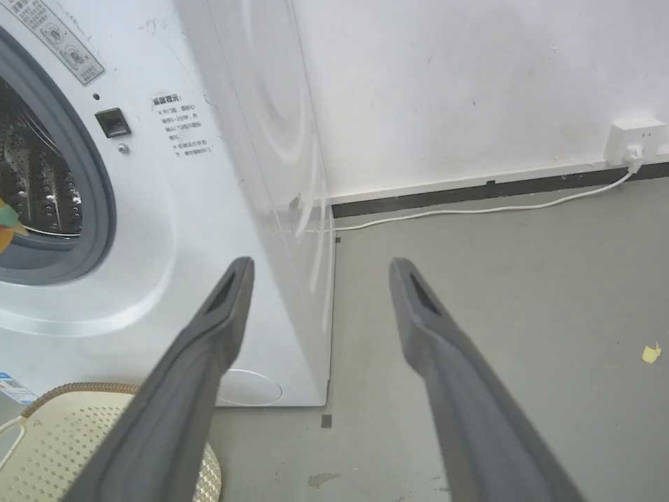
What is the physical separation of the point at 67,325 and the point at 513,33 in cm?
91.3

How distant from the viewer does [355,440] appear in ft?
1.679

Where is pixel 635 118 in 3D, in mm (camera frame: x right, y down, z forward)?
(661, -290, 760)

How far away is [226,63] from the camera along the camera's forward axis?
0.266m

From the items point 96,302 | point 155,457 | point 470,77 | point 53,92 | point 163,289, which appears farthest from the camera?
point 470,77

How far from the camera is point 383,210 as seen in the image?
0.917m

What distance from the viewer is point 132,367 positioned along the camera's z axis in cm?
47.8

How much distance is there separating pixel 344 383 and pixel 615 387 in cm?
40.2

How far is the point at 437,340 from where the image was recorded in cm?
8.2

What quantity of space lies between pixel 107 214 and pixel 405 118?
64.3cm

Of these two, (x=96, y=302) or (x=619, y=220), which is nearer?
(x=96, y=302)

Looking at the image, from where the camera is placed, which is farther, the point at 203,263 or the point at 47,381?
the point at 47,381

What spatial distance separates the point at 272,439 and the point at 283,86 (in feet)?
1.750

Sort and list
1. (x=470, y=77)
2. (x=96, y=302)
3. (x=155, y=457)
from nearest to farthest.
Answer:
(x=155, y=457)
(x=96, y=302)
(x=470, y=77)

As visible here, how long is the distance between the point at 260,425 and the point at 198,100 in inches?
19.83

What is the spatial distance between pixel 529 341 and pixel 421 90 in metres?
0.534

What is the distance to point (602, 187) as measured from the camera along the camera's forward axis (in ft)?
2.738

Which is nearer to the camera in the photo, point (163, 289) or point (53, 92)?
point (53, 92)

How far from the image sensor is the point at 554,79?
28.03 inches

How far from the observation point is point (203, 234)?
311 millimetres

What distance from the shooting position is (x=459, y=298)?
2.236 ft

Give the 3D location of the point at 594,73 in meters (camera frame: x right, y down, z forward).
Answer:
(0.531, -0.363, 0.704)

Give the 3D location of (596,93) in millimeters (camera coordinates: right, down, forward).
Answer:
(552, -333, 728)
